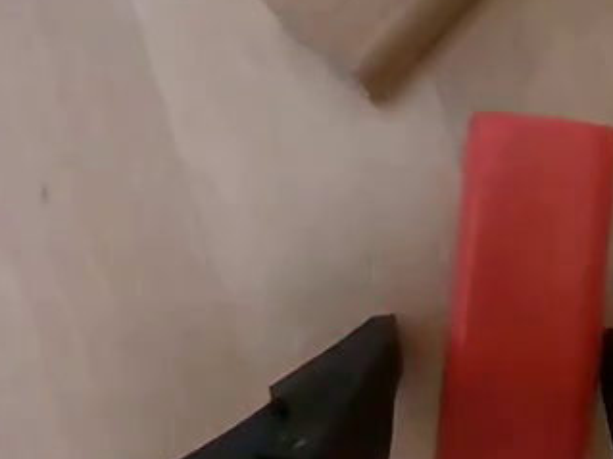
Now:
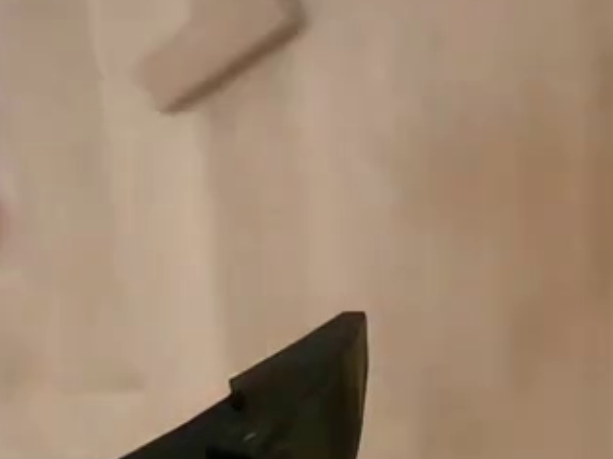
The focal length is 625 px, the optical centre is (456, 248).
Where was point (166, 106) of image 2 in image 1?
[353, 75]
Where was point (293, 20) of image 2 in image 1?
out of view
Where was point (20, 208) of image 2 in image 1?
out of view
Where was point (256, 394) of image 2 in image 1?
on the gripper
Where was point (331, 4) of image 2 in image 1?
out of view
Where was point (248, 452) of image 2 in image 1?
on the gripper
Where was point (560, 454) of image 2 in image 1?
out of view
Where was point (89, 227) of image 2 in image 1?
out of view
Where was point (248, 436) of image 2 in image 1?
on the gripper
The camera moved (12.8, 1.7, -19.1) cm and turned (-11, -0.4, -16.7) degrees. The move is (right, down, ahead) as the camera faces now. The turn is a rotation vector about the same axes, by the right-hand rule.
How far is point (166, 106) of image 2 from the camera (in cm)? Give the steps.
In image 1: (353, 75)
Lens distortion: small
Corrected for the turn = (353, 75) rotated by (11, 0.4, 16.7) degrees = (426, -86)
Shift in x = 426 - 166 = 260 px
Pixels from centre = 426 - 456 = -30 px
Depth = (focal length · move right - pixels from centre · move ahead) / shift = (625 · 12.8 - (-30) · (-19.1)) / 260 = (8000 - 573) / 260 = 7427 / 260 = 28.6 cm
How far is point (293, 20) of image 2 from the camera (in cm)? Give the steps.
In image 1: out of view, so can't triangulate
Estimated depth ≈ 27.5 cm
